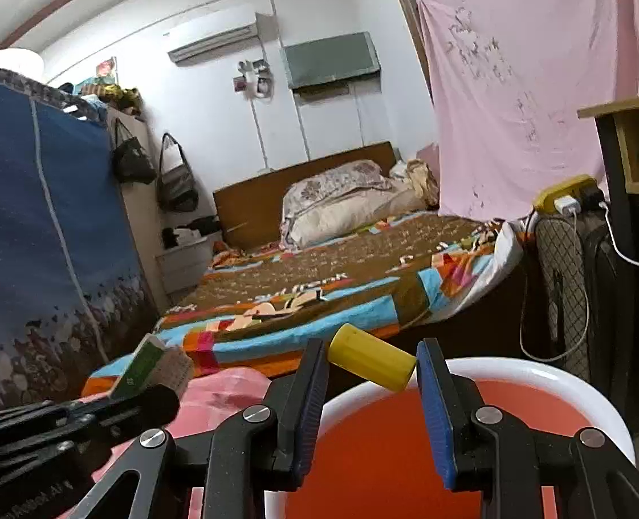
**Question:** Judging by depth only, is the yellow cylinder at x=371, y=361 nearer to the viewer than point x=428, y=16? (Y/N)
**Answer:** Y

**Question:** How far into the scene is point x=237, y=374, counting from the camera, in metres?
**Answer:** 0.397

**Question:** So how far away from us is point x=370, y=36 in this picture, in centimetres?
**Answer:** 235.6

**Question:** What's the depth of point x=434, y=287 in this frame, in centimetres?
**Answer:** 69.6

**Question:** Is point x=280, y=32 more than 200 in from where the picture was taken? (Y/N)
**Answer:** N

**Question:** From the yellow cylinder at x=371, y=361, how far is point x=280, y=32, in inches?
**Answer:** 118.1

